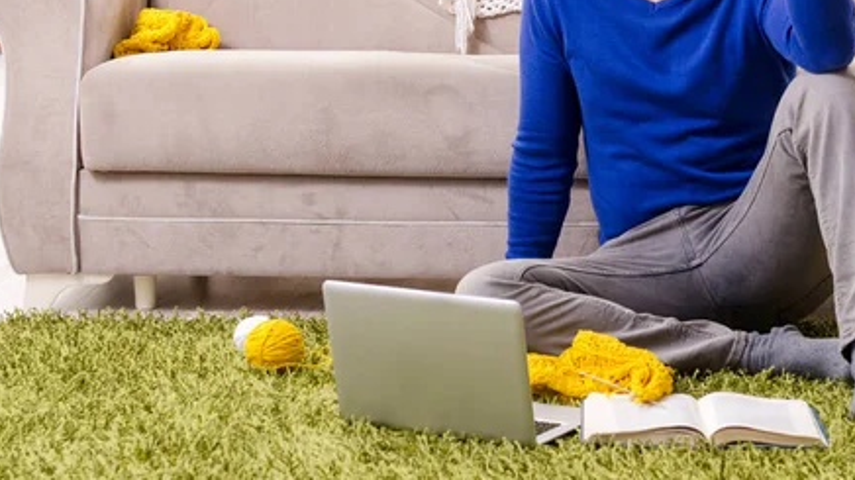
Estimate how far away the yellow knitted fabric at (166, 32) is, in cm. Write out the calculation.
Edges: (113, 47), (220, 37)
Real span ≈ 19.2 cm
Apparent span = sqrt((220 - 113)^2 + (47 - 37)^2) = 107 px
Focal length ≈ 1620 px
Depth = focal length * real span / apparent span = 1620 * 19.2 / 107 = 290.7 cm
